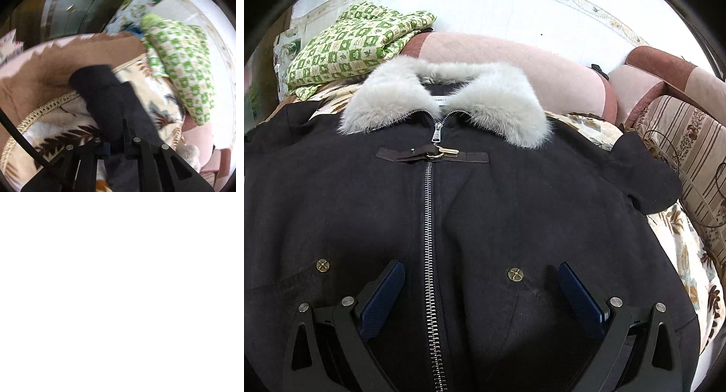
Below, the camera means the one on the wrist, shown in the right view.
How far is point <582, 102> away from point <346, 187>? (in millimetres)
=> The distance is about 654 mm.
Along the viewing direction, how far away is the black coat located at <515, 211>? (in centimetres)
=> 14.6 cm.
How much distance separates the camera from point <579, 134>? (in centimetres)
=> About 25.7 cm.
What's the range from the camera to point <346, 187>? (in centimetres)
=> It's about 12.9 cm away.
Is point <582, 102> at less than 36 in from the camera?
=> Yes.
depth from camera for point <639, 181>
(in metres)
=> Approximately 0.195 m.
